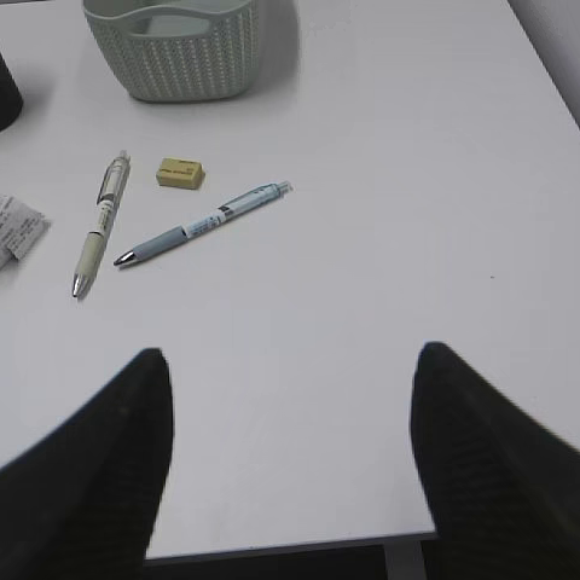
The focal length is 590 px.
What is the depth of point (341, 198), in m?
0.454
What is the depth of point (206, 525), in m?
0.314
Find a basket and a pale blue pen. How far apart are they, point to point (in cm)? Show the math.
Basket: at (174, 51), depth ≈ 48.2 cm
Pale blue pen: at (266, 193), depth ≈ 45.2 cm
Offset in the image plane ≈ 14.1 cm
Depth offset = 48.2 - 45.2 = 3.0 cm
Total distance = √(offset in the image plane² + depth offset²) = √(14.1² + 3.0²) = 14.4 cm
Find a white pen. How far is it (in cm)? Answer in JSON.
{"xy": [110, 193], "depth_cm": 45.8}
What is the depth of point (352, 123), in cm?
50.7
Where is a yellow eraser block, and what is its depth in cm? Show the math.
Location: (174, 174)
Edge pixels: (159, 171), (203, 177)
Size in the image = √((203 - 159)² + (177 - 171)²) = 44 px
True size ≈ 3.5 cm
Depth = focal length × true size / size in the image = 590 × 3.5 / 44 = 46.9 cm
